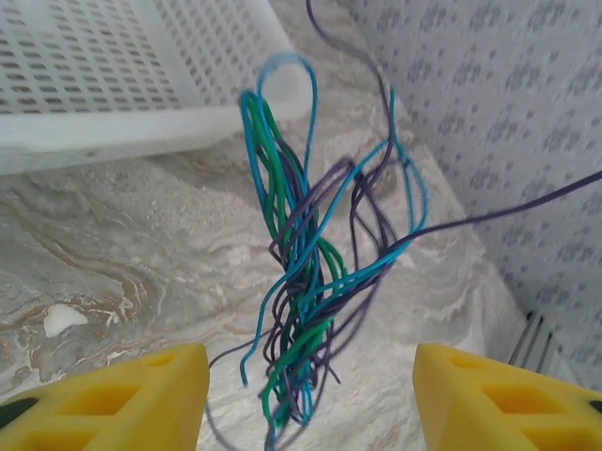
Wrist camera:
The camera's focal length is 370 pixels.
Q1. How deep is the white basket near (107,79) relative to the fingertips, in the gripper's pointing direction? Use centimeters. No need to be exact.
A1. 24 cm

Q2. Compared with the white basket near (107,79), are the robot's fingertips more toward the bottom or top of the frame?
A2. Bottom

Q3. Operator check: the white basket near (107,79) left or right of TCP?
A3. Left

